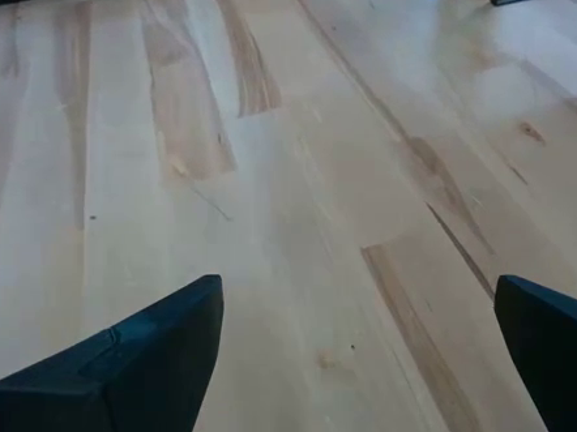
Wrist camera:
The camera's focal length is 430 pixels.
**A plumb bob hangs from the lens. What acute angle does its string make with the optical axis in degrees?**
41°

